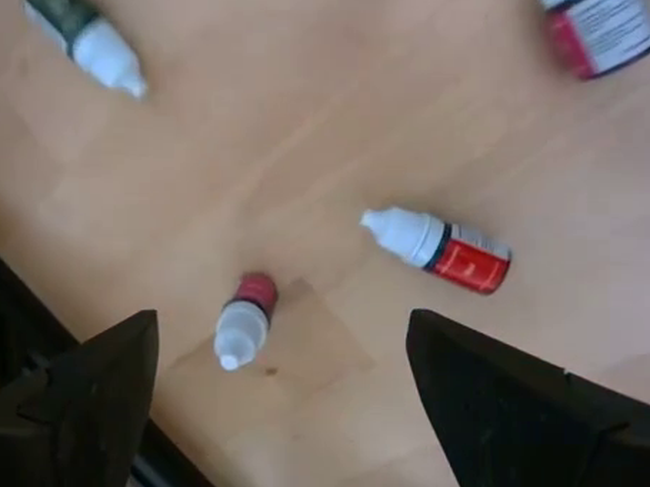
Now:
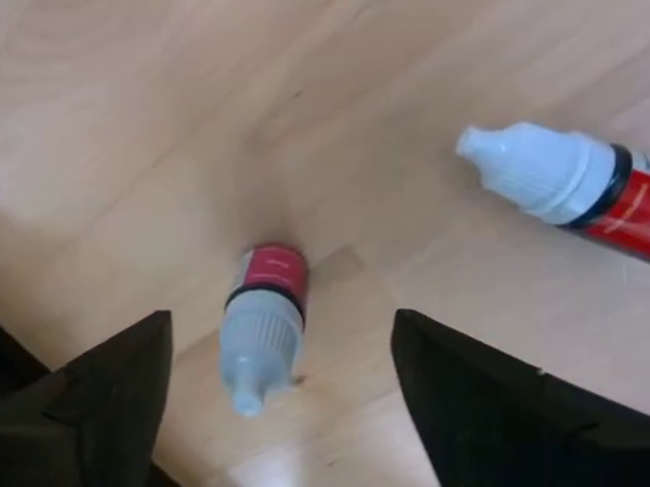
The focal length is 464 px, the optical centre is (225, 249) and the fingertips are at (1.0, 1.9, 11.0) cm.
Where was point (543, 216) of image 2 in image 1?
[409, 261]
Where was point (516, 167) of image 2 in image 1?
[390, 233]
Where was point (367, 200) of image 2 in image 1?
[312, 248]
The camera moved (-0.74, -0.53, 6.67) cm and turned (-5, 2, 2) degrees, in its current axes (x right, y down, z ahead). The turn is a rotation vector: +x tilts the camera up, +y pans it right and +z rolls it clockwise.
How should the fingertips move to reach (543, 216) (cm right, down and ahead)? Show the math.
Same point in image 1: (409, 261)
Lens distortion: small
Without the rotation = (409, 261) rotated by (5, -2, -2) degrees = (390, 214)
Shift in x = 390 - 543 = -153 px
Pixels from centre = 390 - 225 = 165 px
Depth = (focal length * move right - pixels from centre * move ahead) / shift = (464 * (-0.74) - 165 * 6.67) / (-153) = (-343.36 - 1100.55) / (-153) = -1443.91 / (-153) = 9.4 cm
Right of the camera = (x - centre x) * depth / focal length = (543 - 225) * 9.4 / 464 = 6.4 cm
Down from the camera = (y - centre y) * depth / focal length = (216 - 249) * 9.4 / 464 = -0.7 cm
Offset = (right, down, depth) - fingertips = (6.4, -0.7, 9.4) - (1.0, 1.9, 11.0) = (5.4, -2.6, -1.6) cm
Is that point where the fingertips would close? no
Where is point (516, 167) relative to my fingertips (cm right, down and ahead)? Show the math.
Same point in image 1: (390, 233)
Lens distortion: small
Without the rotation = (390, 233) rotated by (5, -2, -2) degrees = (372, 187)
Shift in x = 372 - 516 = -144 px
Pixels from centre = 372 - 225 = 147 px
Depth = (focal length * move right - pixels from centre * move ahead) / shift = (464 * (-0.74) - 147 * 6.67) / (-144) = (-343.36 - 980.49) / (-144) = -1323.85 / (-144) = 9.2 cm
Right of the camera = (x - centre x) * depth / focal length = (516 - 225) * 9.2 / 464 = 5.8 cm
Down from the camera = (y - centre y) * depth / focal length = (167 - 249) * 9.2 / 464 = -1.6 cm
Offset = (right, down, depth) - fingertips = (5.8, -1.6, 9.2) - (1.0, 1.9, 11.0) = (4.8, -3.5, -1.8) cm
Is that point where the fingertips would close? no
